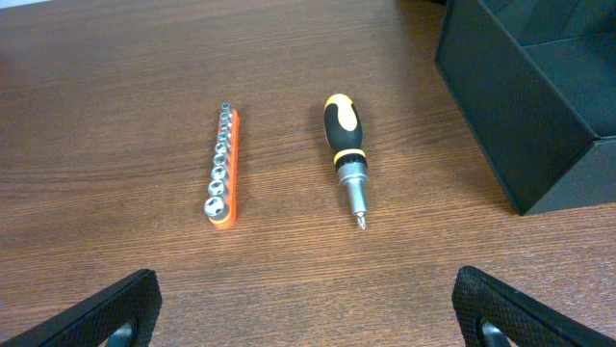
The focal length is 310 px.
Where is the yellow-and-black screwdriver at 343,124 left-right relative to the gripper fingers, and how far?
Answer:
right by 2.8 centimetres
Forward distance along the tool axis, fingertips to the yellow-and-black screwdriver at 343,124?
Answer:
16.8 centimetres
